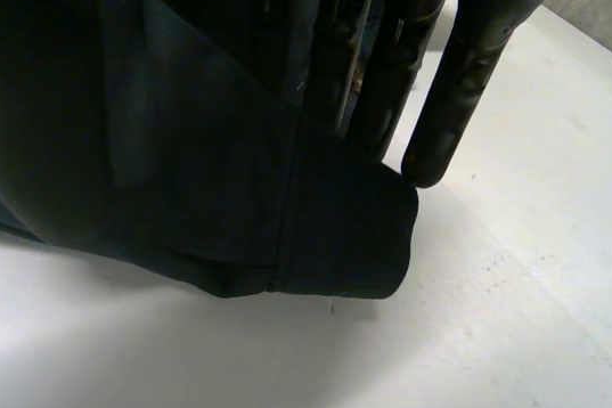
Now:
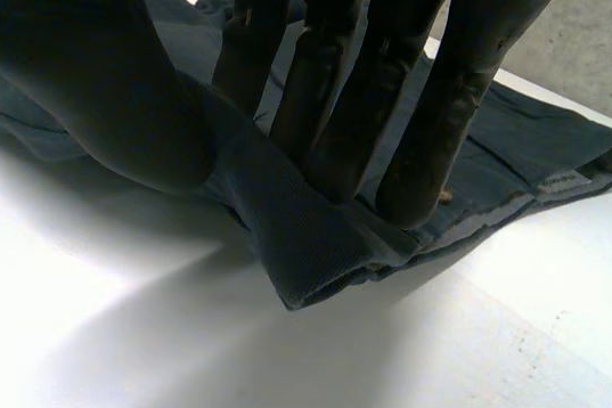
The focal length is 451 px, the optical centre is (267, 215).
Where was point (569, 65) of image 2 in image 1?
out of view
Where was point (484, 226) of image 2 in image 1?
hidden
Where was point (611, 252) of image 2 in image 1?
out of view
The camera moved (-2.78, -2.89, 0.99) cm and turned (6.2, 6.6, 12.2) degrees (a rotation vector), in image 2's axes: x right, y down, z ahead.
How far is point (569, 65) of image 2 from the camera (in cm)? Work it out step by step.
In image 1: out of view, so can't triangulate
Depth ≈ 59.6 cm
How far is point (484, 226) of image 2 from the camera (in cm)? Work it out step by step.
In image 1: hidden, so can't triangulate
Depth ≈ 24.3 cm
